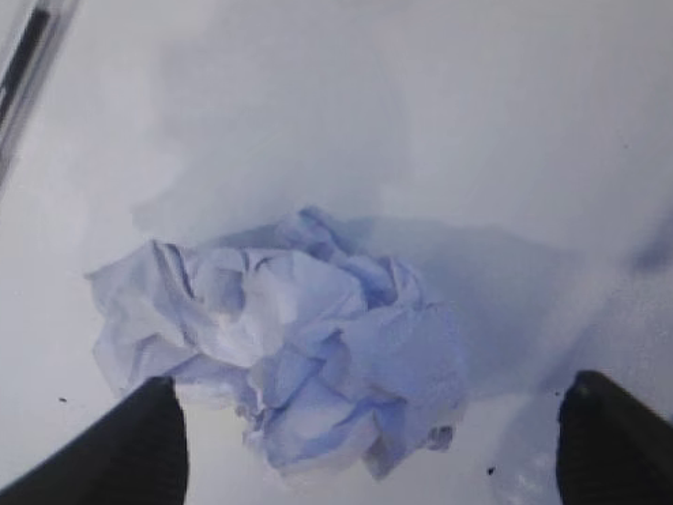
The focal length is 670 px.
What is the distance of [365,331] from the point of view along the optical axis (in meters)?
0.13

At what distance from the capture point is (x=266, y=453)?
133 mm

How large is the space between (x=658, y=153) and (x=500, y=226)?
0.04m

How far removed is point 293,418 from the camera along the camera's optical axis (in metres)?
0.13

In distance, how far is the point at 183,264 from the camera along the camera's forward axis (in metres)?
0.15

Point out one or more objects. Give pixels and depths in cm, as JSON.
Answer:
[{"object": "paper", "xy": [284, 347], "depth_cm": 13.6}]

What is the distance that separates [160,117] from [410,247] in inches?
3.05

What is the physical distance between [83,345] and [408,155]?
0.11 metres

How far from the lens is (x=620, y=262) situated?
0.17 m

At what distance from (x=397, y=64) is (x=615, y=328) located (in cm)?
8.9

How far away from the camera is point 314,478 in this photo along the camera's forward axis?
13.8cm

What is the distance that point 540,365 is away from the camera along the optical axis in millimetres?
177

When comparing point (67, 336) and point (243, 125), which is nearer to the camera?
point (243, 125)

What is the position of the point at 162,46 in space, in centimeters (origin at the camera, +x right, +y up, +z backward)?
(-4.6, 5.5, -18.3)

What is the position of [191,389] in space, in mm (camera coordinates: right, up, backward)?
(-37, -35, -173)

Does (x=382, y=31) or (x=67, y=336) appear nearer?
(x=382, y=31)

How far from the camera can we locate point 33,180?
199 mm

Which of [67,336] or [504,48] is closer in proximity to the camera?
[504,48]
